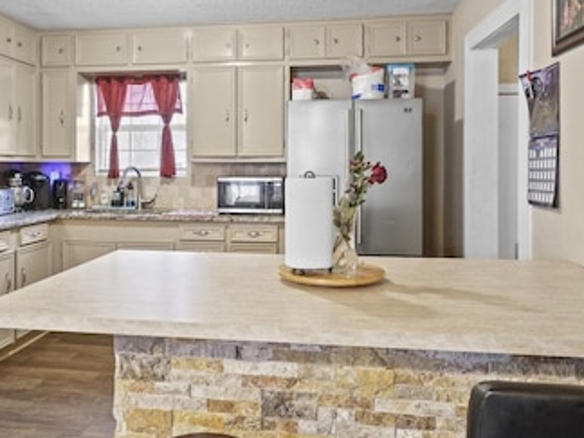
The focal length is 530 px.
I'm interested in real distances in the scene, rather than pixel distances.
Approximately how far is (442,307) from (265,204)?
3055 mm

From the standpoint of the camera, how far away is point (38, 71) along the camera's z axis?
171 inches

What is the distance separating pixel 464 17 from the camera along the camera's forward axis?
12.2ft

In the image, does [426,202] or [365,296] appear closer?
[365,296]

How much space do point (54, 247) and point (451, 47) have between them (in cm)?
348

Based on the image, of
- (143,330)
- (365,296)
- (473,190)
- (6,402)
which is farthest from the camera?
(473,190)

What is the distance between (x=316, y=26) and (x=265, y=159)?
3.76 feet

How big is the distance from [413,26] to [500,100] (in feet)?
2.78

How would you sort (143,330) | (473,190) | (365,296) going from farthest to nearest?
(473,190) → (365,296) → (143,330)

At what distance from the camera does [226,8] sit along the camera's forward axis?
12.4ft

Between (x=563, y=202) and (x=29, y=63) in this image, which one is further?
(x=29, y=63)

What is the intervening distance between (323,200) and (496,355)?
23.3 inches

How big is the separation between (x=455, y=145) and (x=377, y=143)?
61 centimetres

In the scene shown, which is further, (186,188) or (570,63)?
(186,188)

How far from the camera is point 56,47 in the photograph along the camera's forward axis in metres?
4.33

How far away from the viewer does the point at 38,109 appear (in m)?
4.36

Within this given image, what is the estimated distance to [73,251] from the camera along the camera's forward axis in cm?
421

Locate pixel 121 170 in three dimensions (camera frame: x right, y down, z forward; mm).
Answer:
(-1562, -449, 4714)

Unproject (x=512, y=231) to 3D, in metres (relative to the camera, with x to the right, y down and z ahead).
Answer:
(1.49, 0.07, 3.85)

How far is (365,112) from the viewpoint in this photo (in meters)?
3.85

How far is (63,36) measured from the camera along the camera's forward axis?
4312mm

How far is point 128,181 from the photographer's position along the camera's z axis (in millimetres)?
4697

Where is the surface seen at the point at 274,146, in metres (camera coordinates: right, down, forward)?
(-0.15, -0.60, 4.33)
